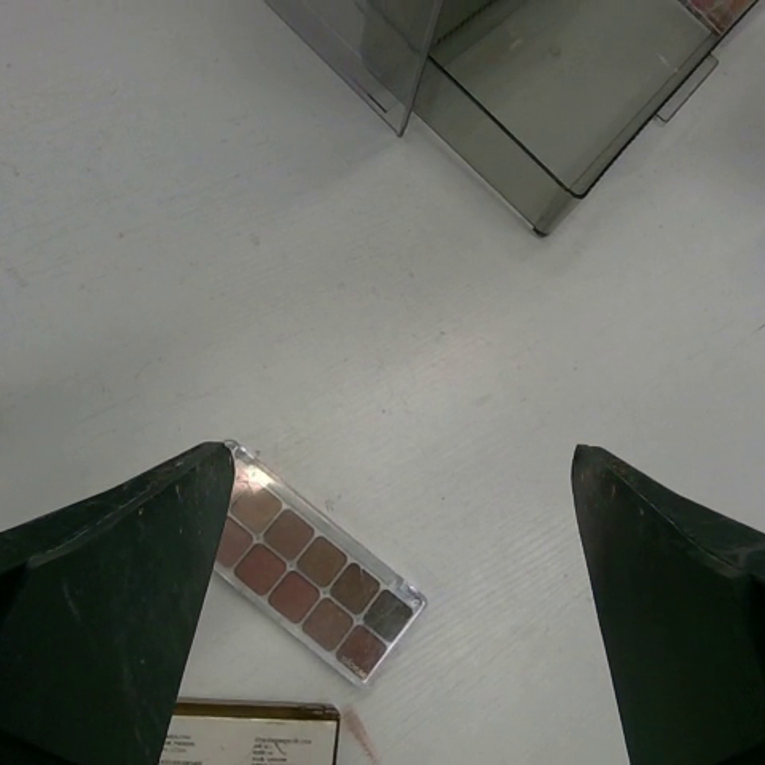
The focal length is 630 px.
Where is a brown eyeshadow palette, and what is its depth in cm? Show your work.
Position in the image: (286, 557)
Edges: (260, 609), (332, 522)
Size in pixels = sqrt((332 - 260)^2 + (609 - 522)^2) = 113 px
Real size: about 5.3 cm
Depth = focal length * real size / size in pixels = 630 * 5.3 / 113 = 29.5 cm
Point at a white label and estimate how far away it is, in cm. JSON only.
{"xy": [198, 740], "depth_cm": 27.2}
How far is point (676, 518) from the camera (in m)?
0.10
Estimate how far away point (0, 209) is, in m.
0.32
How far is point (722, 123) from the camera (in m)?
0.45
